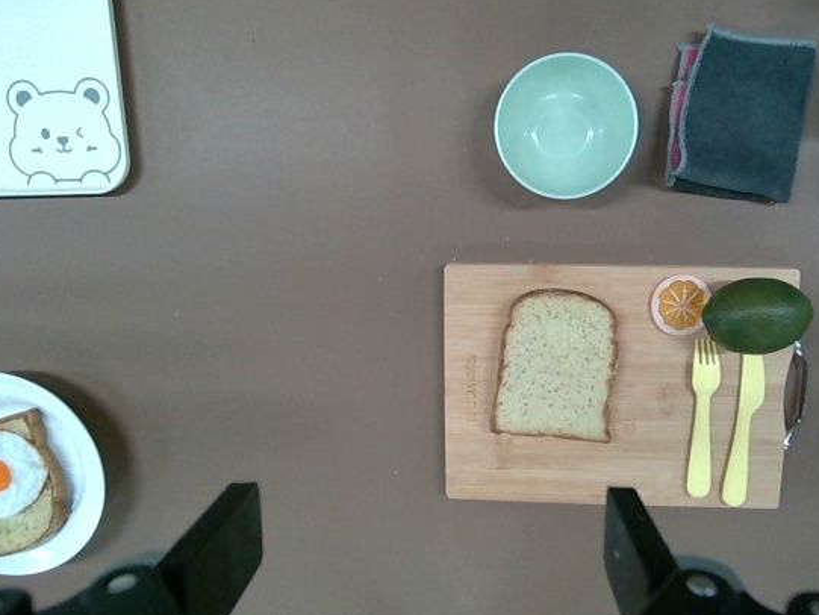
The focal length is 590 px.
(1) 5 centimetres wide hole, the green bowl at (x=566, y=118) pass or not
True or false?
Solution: False.
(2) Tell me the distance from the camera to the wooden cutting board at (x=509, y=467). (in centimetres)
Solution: 58.6 centimetres.
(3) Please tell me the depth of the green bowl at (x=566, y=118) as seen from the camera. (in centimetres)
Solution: 53.0 centimetres.
